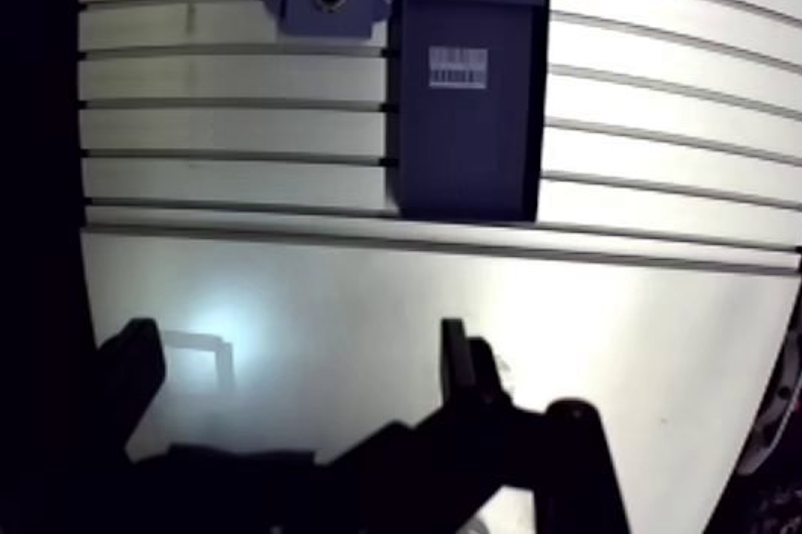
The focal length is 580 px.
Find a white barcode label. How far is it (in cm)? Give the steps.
Position in the image: (457, 64)
Edges: (430, 68), (486, 68)
Span in pixels = 486 - 430 = 56 px
Real span ~ 5.0 cm
Distance = focal length * real span / span in pixels = 580 * 5.0 / 56 = 51.8 cm
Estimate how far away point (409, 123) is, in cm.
50.7
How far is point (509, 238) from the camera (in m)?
0.55
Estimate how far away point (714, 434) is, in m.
0.63
